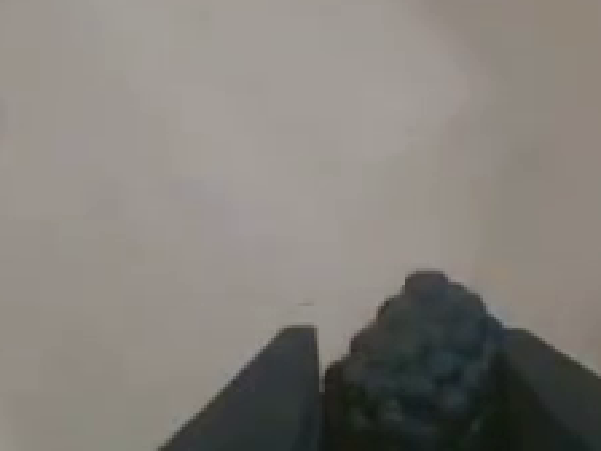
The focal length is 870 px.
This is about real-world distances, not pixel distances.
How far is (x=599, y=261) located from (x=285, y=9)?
95mm

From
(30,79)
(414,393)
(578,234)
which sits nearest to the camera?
(414,393)

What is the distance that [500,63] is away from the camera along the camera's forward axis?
203 millimetres

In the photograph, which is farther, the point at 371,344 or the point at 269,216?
the point at 269,216

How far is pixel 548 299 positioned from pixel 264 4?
0.320 ft

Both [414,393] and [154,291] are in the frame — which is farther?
[154,291]

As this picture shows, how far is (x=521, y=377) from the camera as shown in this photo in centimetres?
9.3

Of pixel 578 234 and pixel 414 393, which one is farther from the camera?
pixel 578 234

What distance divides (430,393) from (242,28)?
14.0 cm

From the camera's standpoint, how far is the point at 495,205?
199 mm

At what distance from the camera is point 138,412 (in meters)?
0.20

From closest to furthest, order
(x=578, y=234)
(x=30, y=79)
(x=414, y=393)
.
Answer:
(x=414, y=393)
(x=578, y=234)
(x=30, y=79)

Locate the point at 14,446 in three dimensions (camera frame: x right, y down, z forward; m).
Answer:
(-0.066, 0.052, 0.206)

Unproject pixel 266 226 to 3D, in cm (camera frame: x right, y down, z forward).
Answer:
(-0.8, 0.0, 20.6)

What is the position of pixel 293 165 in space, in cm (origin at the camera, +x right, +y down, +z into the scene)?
(-0.1, -1.4, 20.7)

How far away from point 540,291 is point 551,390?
108mm

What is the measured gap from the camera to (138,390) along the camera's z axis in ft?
0.67

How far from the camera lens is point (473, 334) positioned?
0.10 meters

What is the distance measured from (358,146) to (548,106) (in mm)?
45

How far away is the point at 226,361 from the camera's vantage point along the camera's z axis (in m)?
0.20

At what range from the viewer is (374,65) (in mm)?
208

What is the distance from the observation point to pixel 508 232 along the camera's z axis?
197 millimetres
